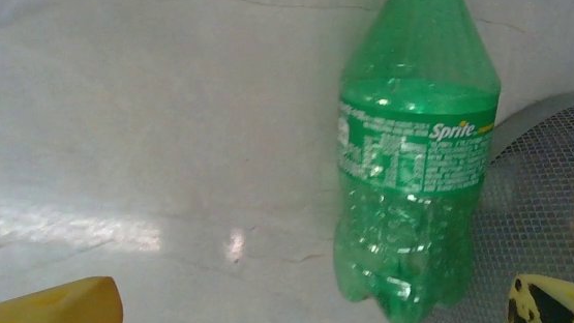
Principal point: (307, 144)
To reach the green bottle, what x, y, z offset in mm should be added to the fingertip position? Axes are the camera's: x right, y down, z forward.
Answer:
(38, -55, 47)
